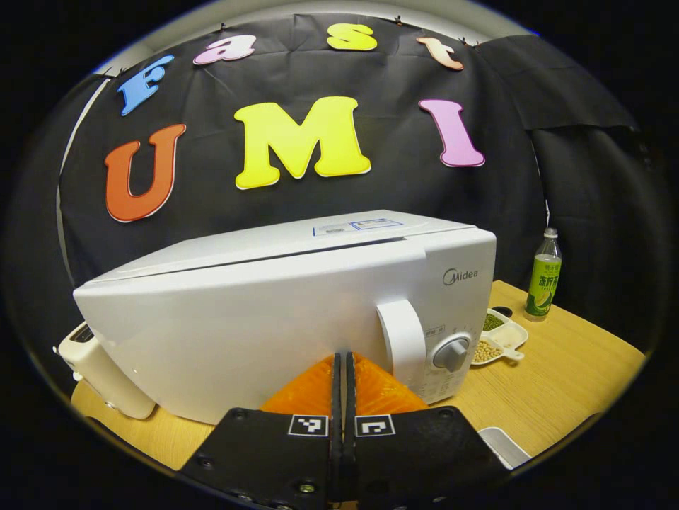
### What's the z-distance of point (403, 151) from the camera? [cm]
About 55.2 centimeters.

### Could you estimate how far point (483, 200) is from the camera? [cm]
About 56.9 centimeters.

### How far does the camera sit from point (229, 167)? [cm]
About 48.2 centimeters.

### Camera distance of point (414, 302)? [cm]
About 14.1 centimeters.

